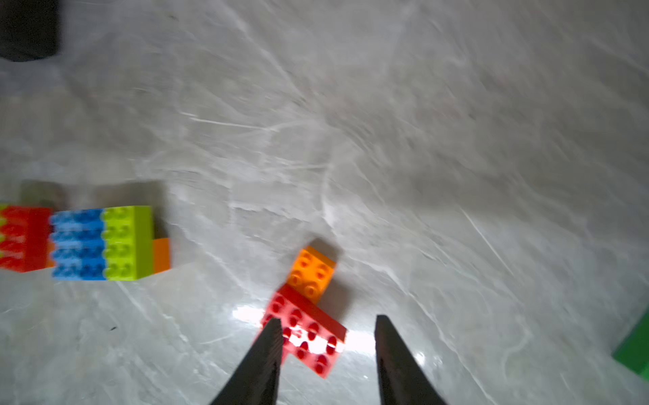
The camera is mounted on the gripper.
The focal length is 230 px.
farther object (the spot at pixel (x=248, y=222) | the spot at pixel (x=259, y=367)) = spot at pixel (x=248, y=222)
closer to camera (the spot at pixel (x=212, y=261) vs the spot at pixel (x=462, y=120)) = spot at pixel (x=462, y=120)
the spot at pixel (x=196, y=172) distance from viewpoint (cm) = 23.8
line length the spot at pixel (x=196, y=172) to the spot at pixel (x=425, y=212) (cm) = 22.5
